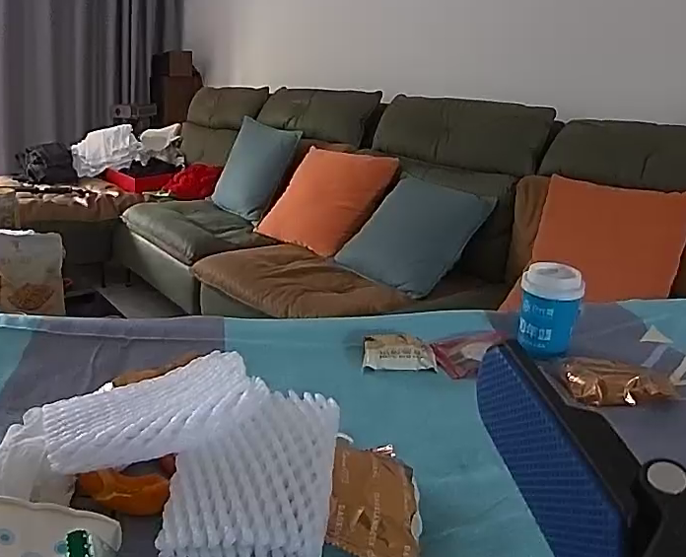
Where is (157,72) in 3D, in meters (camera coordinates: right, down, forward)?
(-1.190, -1.330, 3.627)

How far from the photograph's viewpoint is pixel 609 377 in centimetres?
44.0

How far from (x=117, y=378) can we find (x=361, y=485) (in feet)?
0.728

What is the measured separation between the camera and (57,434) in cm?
26.6

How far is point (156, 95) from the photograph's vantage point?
3623 millimetres

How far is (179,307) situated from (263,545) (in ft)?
6.481

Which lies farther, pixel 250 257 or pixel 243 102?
pixel 243 102

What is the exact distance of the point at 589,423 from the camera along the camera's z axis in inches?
3.61

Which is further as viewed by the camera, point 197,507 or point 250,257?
point 250,257

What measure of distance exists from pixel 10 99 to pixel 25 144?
0.309 meters

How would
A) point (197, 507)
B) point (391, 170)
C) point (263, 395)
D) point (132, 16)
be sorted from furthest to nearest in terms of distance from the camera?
point (132, 16), point (391, 170), point (263, 395), point (197, 507)

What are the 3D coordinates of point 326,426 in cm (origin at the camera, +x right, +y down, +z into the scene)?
(-0.6, 7.4, 29.7)

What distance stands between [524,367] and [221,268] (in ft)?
5.693

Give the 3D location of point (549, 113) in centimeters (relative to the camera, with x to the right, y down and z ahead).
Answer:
(64.0, -47.0, 171.5)

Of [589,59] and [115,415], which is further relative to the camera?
[589,59]

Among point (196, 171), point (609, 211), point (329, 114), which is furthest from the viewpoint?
point (196, 171)

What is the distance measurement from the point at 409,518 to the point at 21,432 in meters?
0.207

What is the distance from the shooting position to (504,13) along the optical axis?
1892mm

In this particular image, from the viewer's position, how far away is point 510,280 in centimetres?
165.2

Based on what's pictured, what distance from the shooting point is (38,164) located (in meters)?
2.776

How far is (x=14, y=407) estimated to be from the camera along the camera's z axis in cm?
37.1

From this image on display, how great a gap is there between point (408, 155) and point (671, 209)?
3.279 feet

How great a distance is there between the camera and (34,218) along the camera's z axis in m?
2.177
